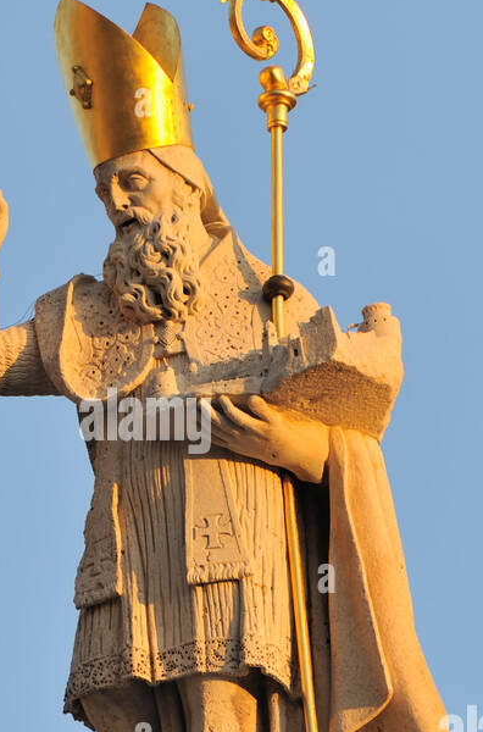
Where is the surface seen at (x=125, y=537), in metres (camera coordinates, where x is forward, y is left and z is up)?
(13.11, 0.42, -0.62)

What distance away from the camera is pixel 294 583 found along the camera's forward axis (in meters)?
12.9

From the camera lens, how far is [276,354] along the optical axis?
1299cm

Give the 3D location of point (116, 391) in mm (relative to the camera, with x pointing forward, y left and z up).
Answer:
(13348, 463, -92)

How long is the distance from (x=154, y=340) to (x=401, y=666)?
1.61 m

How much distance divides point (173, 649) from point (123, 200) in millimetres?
1889

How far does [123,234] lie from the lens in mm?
13687

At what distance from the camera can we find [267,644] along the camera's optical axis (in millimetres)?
12694

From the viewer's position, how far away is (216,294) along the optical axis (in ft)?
44.5

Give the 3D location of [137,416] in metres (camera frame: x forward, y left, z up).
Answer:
(13.22, 0.38, -0.19)

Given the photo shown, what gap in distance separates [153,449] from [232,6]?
1899 mm

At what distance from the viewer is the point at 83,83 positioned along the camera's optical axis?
13959mm

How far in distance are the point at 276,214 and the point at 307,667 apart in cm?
193

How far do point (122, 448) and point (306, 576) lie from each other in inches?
33.1

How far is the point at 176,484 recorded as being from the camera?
42.9 ft

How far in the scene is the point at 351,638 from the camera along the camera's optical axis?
504 inches

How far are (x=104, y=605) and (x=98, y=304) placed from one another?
1.30m

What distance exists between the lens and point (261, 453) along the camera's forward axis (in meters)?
13.0
